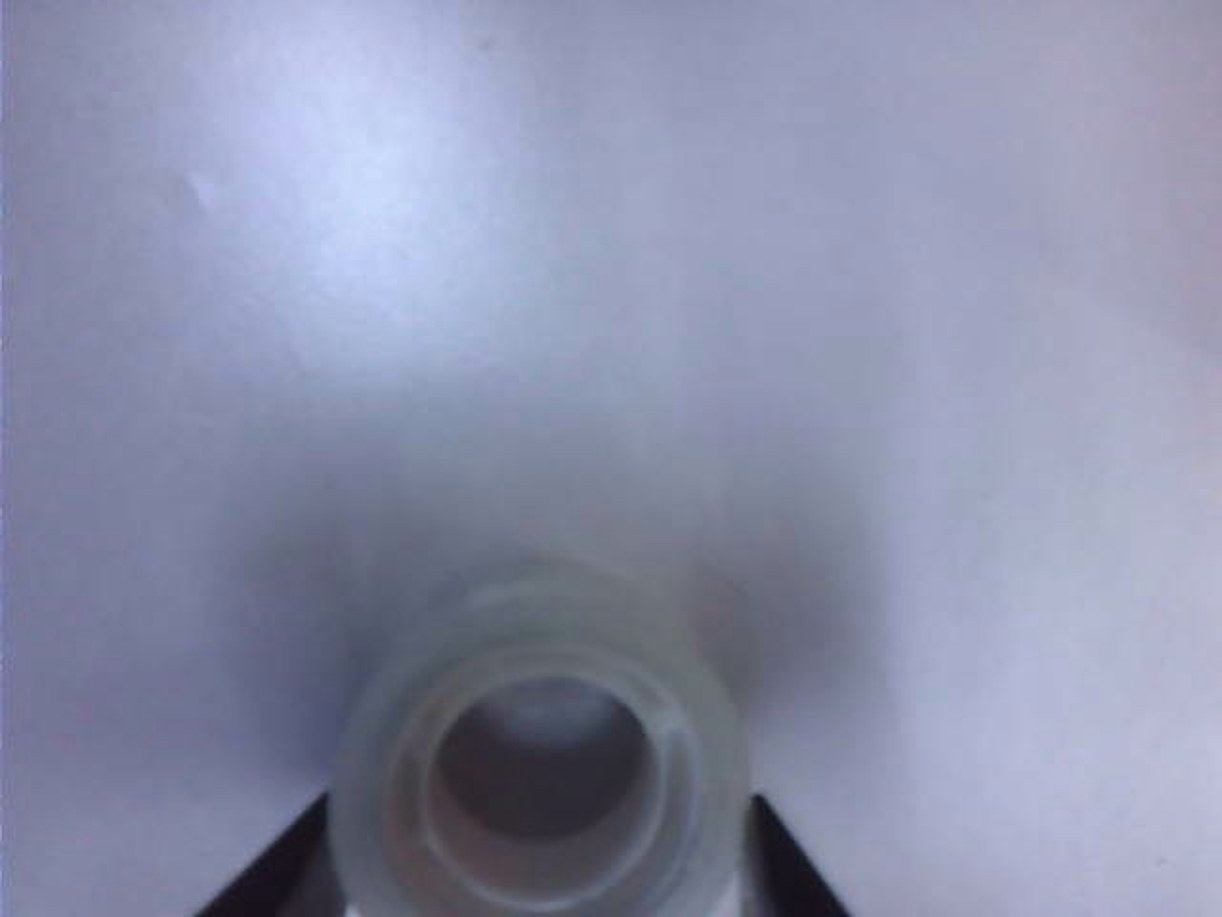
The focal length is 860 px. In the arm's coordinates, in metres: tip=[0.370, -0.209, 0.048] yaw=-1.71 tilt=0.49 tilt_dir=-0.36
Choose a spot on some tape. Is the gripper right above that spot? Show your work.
Tape: at (541, 765)
Going straight down, the gripper lands at: (539, 763)
Error right in the picture ≈ 0.000 m
Error up in the picture ≈ 0.000 m
Picture right, in the arm's axes = (cos(yaw), sin(yaw)) = (cos(-1.71), sin(-1.71)) = (-0.139, -0.990)
Picture up, in the arm's axes = (-sin(yaw), cos(yaw)) = (0.990, -0.139)
Move = error right × picture right + error up × picture up = 0.000 × (-0.139, -0.990) + 0.000 × (0.990, -0.139) = (0.000, 0.000) m
Goal = tip + move = (0.370, -0.209) + (0.000, 0.000) = (0.370, -0.209) m
Length of the move = √(0.000² + 0.000²) = 0.000 m
Lined up (within 0.02 m)? 0.000 < 0.02, so yes
